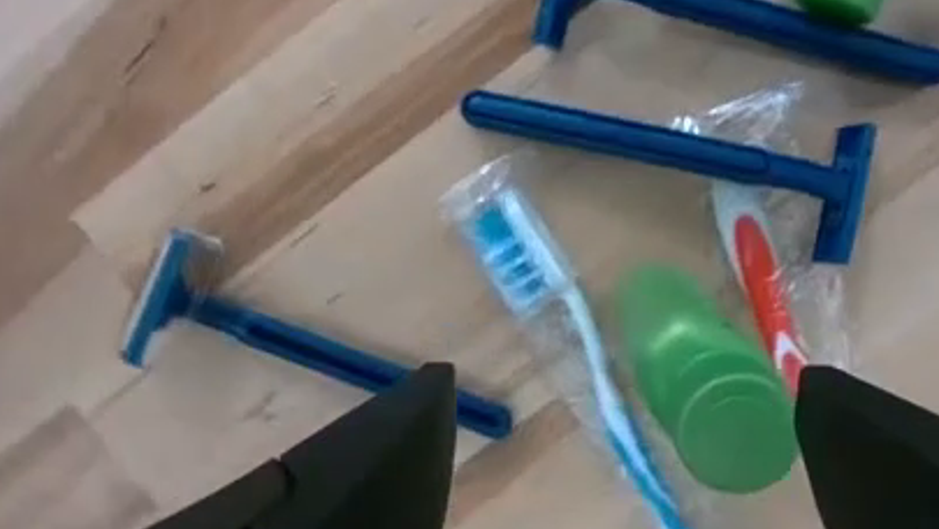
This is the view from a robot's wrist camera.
1. Were the wrist camera rolled upside down about its lens axis, would the red handle seen at (763,295) show up to the right or left of the wrapped toothbrush seen at (597,418)?
left
2. Imagine looking back at the camera from the far side of the scene. Would the red handle seen at (763,295) be on your left or right compared to the wrapped toothbrush seen at (597,418)?
left
3. If the photo were read like a map with north at the top, which of the red handle seen at (763,295) or the wrapped toothbrush seen at (597,418) would be further north?
the red handle
